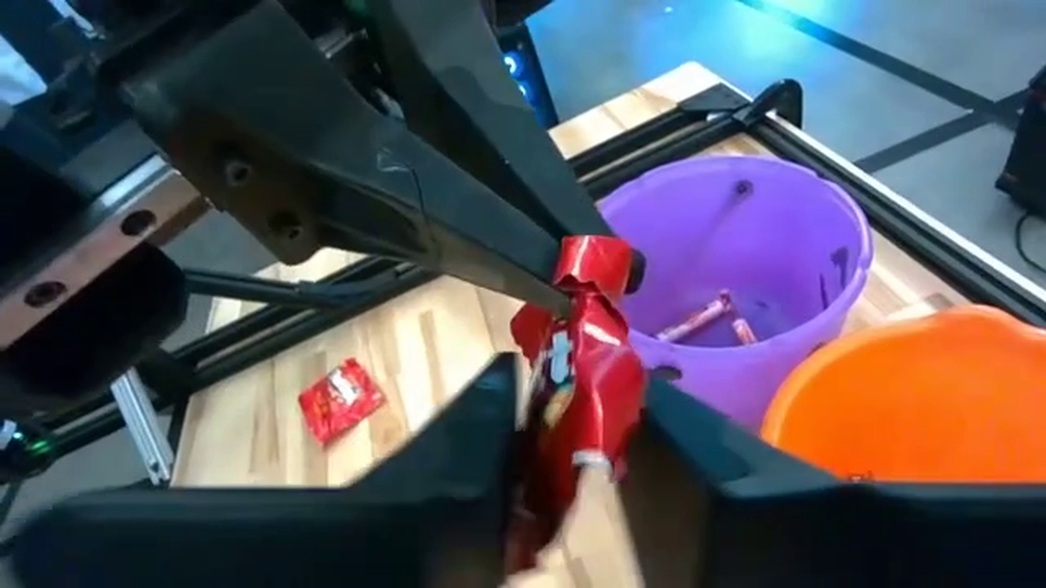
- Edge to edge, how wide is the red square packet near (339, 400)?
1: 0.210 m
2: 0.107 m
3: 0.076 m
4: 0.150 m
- 3
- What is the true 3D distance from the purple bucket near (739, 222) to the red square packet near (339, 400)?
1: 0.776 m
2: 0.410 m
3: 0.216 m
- 2
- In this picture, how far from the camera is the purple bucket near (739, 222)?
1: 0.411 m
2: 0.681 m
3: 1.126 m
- 1
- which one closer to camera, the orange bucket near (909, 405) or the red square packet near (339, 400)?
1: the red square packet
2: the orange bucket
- 2
